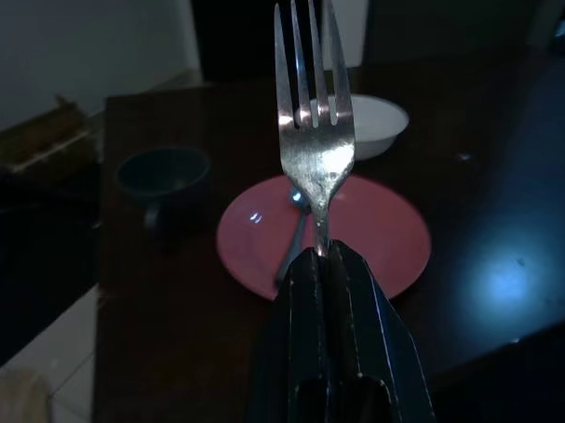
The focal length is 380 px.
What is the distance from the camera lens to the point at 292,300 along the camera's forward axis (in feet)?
0.261

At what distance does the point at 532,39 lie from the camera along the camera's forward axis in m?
1.067

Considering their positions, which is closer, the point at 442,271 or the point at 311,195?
the point at 311,195

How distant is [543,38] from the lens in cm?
105.8

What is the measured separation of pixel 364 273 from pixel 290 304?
0.73 inches

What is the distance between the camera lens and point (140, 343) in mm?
297

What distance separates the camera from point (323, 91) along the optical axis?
0.126 meters

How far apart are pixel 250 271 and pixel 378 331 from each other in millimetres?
270

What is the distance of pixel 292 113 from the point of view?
0.126m

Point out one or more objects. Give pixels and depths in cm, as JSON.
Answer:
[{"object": "silver metal fork", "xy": [309, 126], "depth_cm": 12.4}]

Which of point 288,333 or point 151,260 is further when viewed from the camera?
point 151,260

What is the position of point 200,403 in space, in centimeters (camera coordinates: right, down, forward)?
(-5.6, 13.1, 26.0)

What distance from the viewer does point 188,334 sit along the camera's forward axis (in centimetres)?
30.0

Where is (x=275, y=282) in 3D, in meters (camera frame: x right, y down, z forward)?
(-0.006, 0.061, 0.329)

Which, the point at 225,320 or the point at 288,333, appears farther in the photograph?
the point at 225,320

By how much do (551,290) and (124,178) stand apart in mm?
418

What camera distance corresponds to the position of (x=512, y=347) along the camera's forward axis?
0.298 metres

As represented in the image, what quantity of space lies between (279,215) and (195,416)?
210 mm
